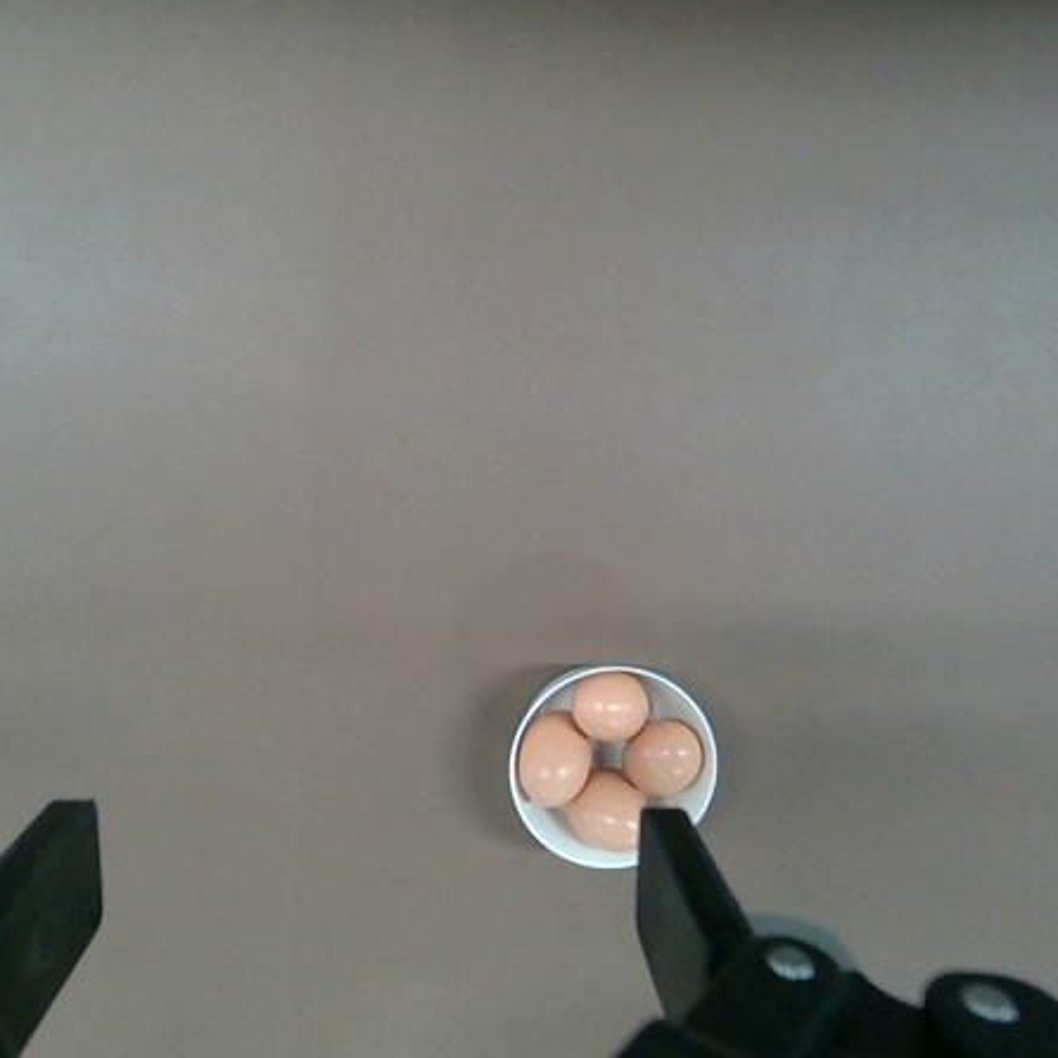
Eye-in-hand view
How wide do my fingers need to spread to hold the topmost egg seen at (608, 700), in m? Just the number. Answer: 0.044
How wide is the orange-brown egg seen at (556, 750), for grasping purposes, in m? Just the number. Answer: 0.040
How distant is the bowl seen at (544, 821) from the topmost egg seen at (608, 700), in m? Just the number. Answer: 0.082
